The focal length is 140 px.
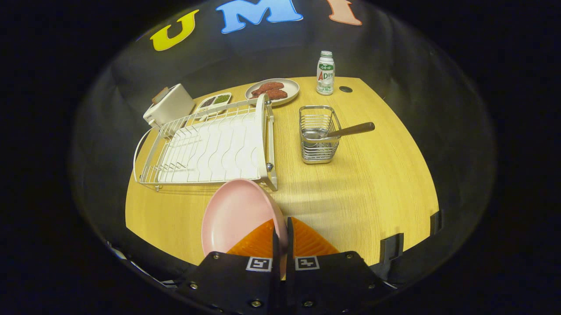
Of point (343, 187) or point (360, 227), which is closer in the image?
point (360, 227)

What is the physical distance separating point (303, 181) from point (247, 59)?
61.0 centimetres

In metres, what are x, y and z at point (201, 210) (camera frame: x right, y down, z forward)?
(-0.190, 0.124, 0.273)

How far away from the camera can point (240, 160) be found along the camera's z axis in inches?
12.65

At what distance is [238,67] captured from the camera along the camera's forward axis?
0.477 m

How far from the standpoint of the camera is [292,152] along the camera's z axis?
1.075 ft

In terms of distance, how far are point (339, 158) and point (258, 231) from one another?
255 mm

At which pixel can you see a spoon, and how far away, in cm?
[346,130], 19.4 cm

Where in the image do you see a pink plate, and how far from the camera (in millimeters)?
(232, 214), 201 millimeters

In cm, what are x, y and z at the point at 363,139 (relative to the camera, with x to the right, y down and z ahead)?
(20.3, -6.9, 32.1)

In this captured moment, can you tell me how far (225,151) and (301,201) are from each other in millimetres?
230

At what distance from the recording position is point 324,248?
8.2 cm

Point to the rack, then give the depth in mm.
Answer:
[210, 148], 357 mm

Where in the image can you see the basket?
(317, 135)

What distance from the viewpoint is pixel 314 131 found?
0.333 metres

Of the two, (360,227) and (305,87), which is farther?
(305,87)

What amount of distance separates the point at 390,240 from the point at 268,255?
247mm

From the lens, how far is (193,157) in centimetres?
35.2

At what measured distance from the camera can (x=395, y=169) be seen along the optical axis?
0.267m

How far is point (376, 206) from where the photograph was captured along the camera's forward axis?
0.765 feet

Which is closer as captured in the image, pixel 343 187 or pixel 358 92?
pixel 343 187
